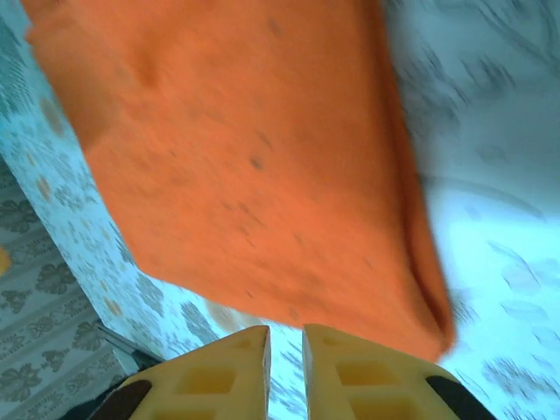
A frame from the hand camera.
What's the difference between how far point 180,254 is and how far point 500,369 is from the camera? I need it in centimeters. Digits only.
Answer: 11.8
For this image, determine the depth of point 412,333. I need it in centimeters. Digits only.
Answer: 13.6
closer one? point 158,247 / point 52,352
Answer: point 158,247
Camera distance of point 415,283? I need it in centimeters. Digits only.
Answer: 12.5
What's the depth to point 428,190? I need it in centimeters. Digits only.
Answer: 11.3
